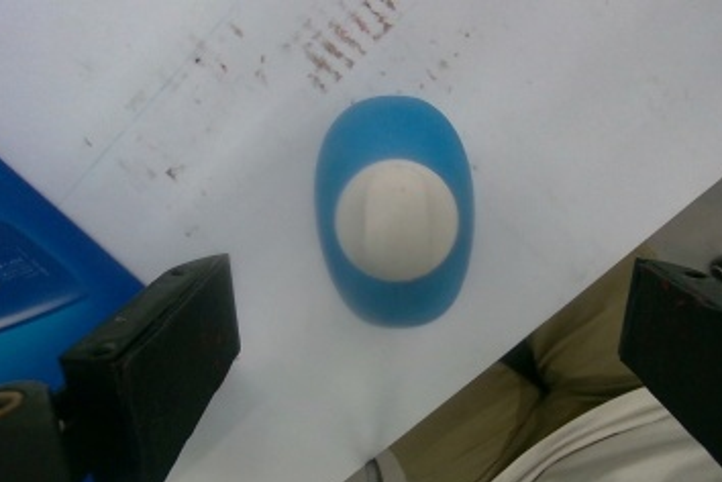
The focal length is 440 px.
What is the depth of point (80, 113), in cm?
29.8
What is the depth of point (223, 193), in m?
0.31
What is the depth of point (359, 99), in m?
0.30
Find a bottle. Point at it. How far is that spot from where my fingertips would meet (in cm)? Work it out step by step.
Where the fingertips would meet: at (421, 275), depth ~ 11.4 cm
Bottle: at (396, 217), depth ~ 10.9 cm
Forward = object depth - fingertip depth = 10.9 - 11.4 = -0.5 cm
Right of the fingertips ~ -0.6 cm
Down from the fingertips ~ -1.4 cm
Straight-line distance = sqrt(forward**2 + right**2 + down**2) = sqrt((-0.5)**2 + (-0.6)**2 + (-1.4)**2) = 1.6 cm
